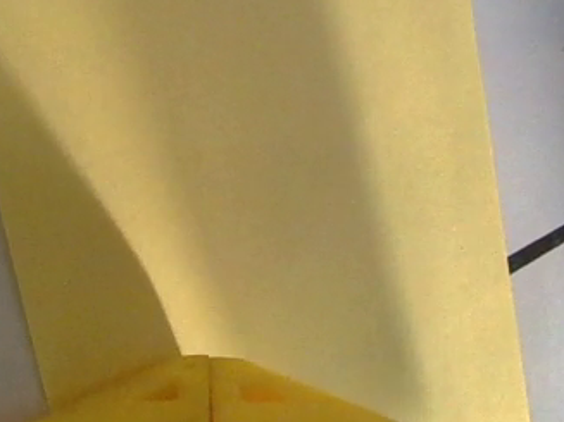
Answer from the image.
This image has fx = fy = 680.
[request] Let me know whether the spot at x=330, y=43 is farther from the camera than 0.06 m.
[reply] Yes
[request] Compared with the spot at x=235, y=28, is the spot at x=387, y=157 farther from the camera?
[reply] Yes
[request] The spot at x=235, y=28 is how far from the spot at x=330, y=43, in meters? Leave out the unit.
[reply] 0.019
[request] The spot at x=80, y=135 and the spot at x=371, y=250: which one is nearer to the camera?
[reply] spot at x=80, y=135
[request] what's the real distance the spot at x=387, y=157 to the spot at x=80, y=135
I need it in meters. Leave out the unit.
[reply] 0.058
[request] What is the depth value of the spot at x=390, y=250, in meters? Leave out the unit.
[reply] 0.124
